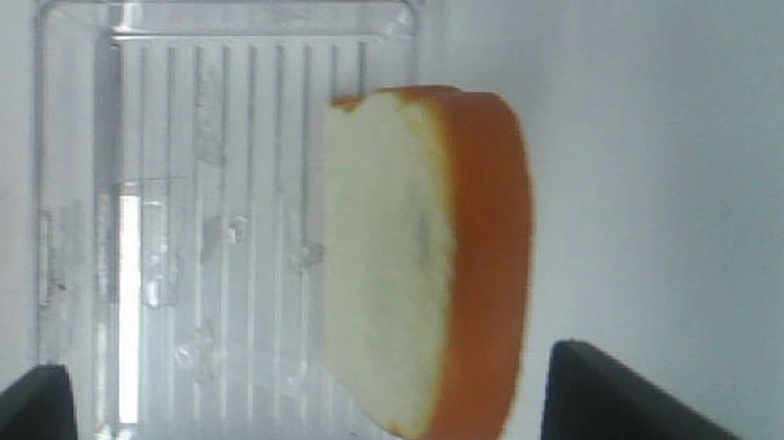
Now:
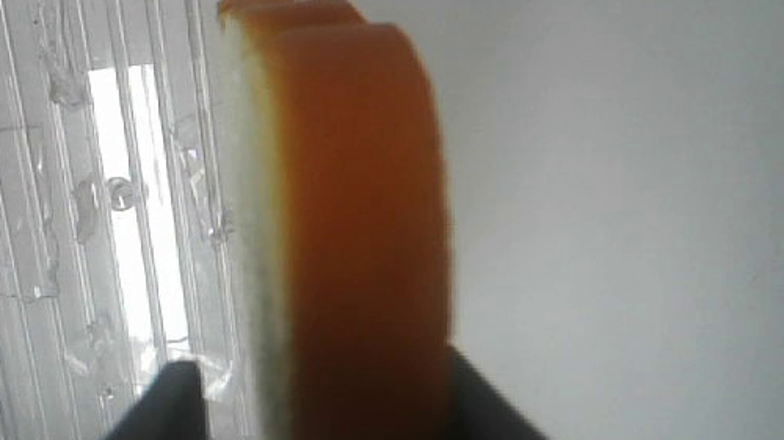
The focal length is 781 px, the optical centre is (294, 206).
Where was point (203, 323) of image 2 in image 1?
[282, 333]
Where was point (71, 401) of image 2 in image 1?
[173, 391]
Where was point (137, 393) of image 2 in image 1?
[224, 383]
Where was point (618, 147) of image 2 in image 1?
[589, 226]
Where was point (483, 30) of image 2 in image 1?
hidden
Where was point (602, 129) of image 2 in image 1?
[578, 212]
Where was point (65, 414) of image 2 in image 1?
[166, 401]
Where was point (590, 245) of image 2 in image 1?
[568, 295]
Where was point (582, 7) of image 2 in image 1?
[566, 129]
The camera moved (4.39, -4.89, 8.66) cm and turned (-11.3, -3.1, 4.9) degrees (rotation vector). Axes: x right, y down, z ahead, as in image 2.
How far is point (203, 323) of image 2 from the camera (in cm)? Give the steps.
Match in image 1: (282, 333)
Lens distortion: small
Corrected for the turn = (282, 333) rotated by (11.3, 3.1, -4.9) degrees = (328, 177)
Parallax in y = 177 - 323 = -146 px
Pixels from centre = 177 - 206 = -29 px
Depth = (focal length · move down - pixels from centre · move ahead) / parallax = (781 · (-4.89) - (-29) · 8.66) / (-146) = (-3819.09 - (-251.14)) / (-146) = -3567.95 / (-146) = 24.4 cm
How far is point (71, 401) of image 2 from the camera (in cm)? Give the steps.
Match in image 1: (173, 391)
Lens distortion: small
Corrected for the turn = (173, 391) rotated by (11.3, 3.1, -4.9) degrees = (228, 241)
Parallax in y = 241 - 401 = -160 px
Pixels from centre = 241 - 206 = 35 px
Depth = (focal length · move down - pixels from centre · move ahead) / parallax = (781 · (-4.89) - 35 · 8.66) / (-160) = (-3819.09 - 303.1) / (-160) = -4122.19 / (-160) = 25.8 cm
